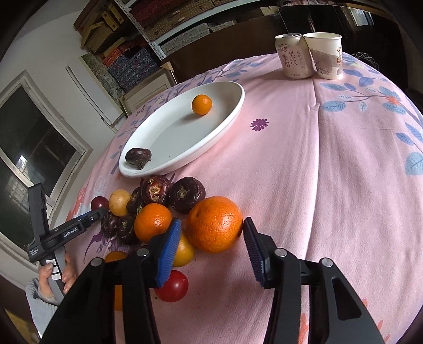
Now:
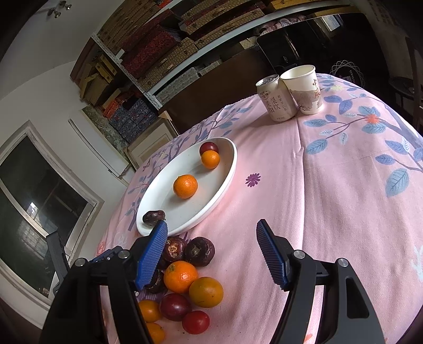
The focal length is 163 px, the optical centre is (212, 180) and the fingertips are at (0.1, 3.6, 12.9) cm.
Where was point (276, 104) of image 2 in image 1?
[294, 59]
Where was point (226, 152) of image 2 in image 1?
[232, 95]
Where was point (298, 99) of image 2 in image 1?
[317, 60]
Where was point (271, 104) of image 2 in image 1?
[288, 58]
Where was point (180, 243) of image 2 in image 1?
[165, 184]
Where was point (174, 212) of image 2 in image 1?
[161, 152]
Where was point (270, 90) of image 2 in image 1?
[290, 44]
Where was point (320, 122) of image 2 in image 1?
[338, 87]
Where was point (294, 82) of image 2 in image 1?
[318, 42]
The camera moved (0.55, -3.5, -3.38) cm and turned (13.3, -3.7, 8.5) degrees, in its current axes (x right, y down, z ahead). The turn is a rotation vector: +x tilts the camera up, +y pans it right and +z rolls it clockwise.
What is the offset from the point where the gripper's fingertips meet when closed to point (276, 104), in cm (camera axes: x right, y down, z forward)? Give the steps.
Same point in image 1: (294, 59)
Lens distortion: too large to triangulate
Depth ~ 27.3 cm
Right of the camera ~ 12.3 cm
Down from the camera ~ -14.7 cm
From the fingertips = (right, down, depth) - fingertips = (12.3, -14.7, 27.3) - (0.1, 3.6, 12.9) = (12.2, -18.3, 14.4) cm
Would closing now pinch that exact spot? no
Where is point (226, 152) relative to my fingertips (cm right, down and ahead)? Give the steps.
Same point in image 1: (232, 95)
Lens distortion: too large to triangulate
Depth ~ 31.5 cm
Right of the camera = (x - centre x) * depth / focal length = (226 - 212) * 31.5 / 163 = 2.7 cm
Down from the camera = (y - centre y) * depth / focal length = (152 - 180) * 31.5 / 163 = -5.4 cm
From the fingertips = (right, down, depth) - fingertips = (2.7, -5.4, 31.5) - (0.1, 3.6, 12.9) = (2.6, -9.0, 18.6) cm
Would closing now pinch that exact spot? no
